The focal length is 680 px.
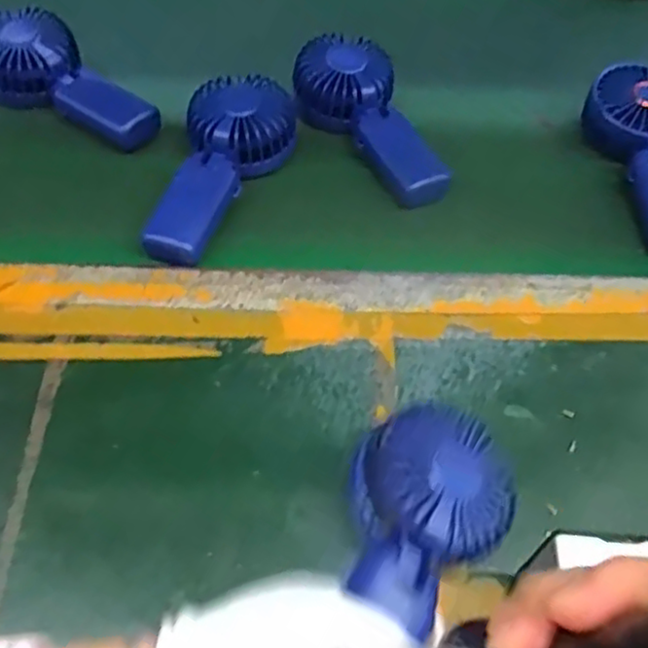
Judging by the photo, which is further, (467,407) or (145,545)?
(467,407)

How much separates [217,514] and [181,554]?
0.096 feet

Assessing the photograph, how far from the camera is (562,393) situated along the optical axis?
44.0 centimetres

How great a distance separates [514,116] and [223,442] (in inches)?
14.88

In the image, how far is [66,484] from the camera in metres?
0.397

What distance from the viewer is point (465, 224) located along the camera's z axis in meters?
0.553

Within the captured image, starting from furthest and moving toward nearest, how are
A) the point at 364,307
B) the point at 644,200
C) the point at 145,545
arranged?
the point at 644,200
the point at 364,307
the point at 145,545

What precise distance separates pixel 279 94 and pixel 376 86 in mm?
81

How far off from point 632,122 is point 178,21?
1.393 feet

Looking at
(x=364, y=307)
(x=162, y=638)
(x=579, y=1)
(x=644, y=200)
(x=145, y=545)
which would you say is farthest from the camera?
(x=579, y=1)

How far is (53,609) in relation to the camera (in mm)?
359

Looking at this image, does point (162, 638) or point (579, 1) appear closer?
point (162, 638)

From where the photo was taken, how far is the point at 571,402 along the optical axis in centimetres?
43.5

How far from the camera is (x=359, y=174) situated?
56.7 cm

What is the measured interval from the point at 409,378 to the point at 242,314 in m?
0.123

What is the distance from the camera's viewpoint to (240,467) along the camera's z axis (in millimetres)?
407

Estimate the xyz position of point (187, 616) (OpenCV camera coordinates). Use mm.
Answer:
(-57, 123, 284)

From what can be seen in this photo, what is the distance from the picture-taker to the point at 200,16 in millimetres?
659

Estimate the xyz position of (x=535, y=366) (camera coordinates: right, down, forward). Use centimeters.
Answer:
(14.1, 2.8, 45.0)

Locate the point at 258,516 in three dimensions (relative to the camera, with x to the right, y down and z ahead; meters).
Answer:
(-0.038, 0.111, 0.391)

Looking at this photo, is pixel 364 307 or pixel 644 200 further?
pixel 644 200

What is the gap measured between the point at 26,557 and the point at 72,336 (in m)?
0.143

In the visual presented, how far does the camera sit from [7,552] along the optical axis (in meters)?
0.373
